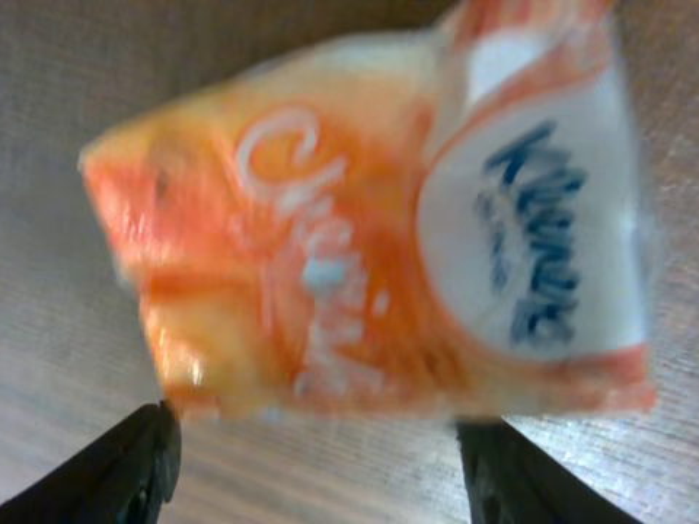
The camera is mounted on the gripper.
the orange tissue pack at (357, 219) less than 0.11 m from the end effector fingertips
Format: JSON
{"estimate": true}
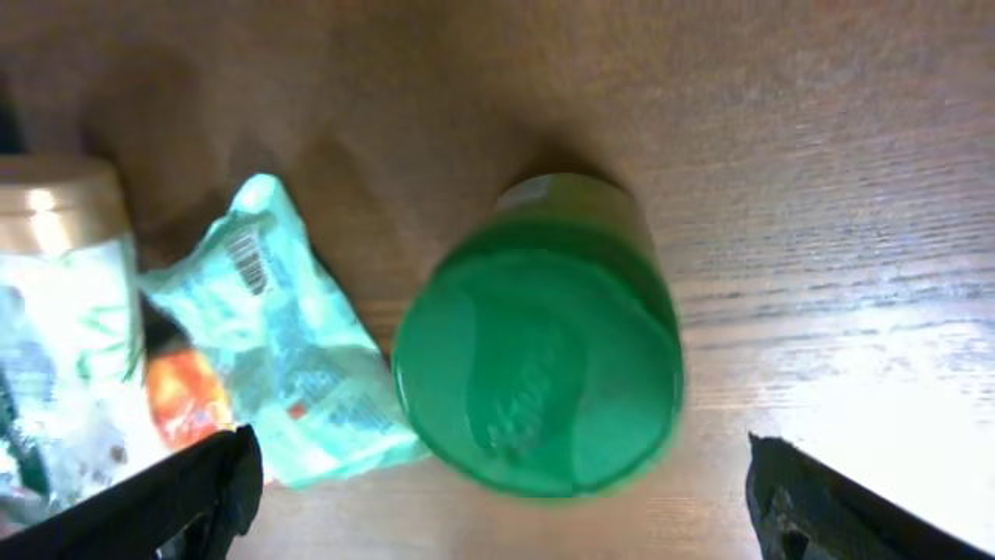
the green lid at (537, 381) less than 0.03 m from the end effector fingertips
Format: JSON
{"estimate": true}
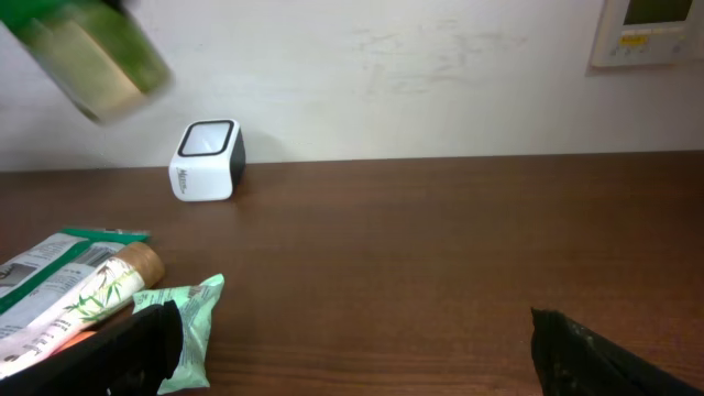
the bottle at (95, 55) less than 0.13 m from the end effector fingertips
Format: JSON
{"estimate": false}
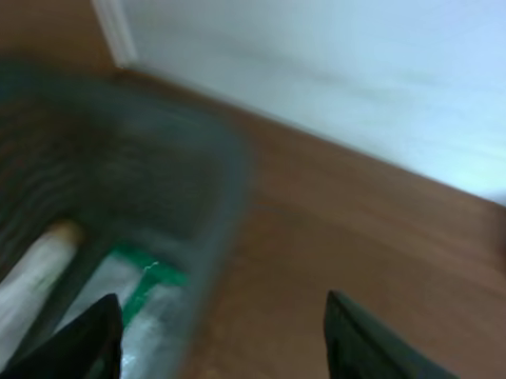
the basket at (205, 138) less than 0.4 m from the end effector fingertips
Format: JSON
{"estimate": true}
